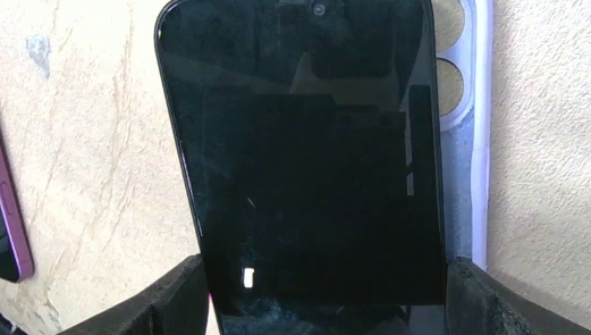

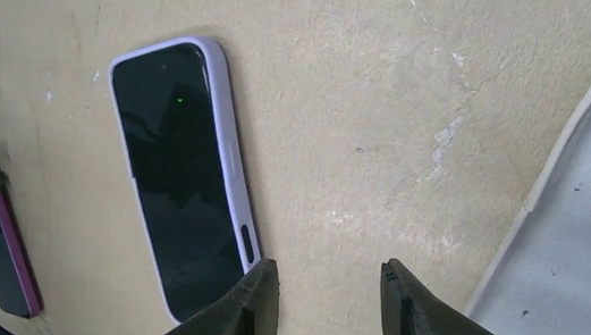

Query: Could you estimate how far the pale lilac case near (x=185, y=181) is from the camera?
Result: 248 mm
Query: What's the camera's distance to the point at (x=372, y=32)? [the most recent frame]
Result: 188 mm
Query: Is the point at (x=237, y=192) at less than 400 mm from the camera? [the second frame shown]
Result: yes
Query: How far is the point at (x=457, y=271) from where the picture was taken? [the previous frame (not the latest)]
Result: 130 mm
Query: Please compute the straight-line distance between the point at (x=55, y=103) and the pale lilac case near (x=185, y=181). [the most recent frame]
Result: 132 mm
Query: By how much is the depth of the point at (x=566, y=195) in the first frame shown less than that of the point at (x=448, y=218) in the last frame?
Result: 56 mm
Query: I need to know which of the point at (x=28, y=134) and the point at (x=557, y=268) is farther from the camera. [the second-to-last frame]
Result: the point at (x=28, y=134)
